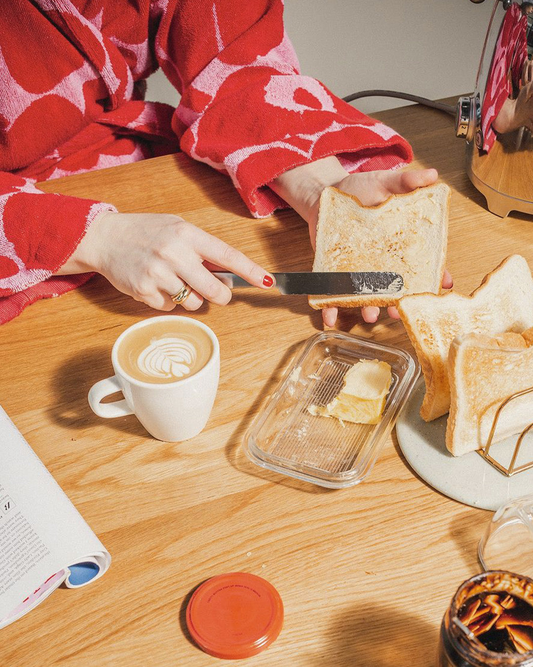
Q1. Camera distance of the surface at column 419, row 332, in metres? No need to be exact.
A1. 0.78

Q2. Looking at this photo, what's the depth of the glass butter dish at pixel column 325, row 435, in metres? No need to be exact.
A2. 0.78

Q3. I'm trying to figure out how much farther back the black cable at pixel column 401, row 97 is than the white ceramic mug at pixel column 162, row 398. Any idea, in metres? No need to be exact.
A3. 0.41

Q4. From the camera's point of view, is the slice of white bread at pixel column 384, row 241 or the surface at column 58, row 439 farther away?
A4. slice of white bread at pixel column 384, row 241

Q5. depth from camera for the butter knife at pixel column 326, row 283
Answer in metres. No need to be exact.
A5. 0.86

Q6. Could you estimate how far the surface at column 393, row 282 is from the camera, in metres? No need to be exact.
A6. 0.87

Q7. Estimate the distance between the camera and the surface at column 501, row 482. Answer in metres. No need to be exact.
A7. 0.74

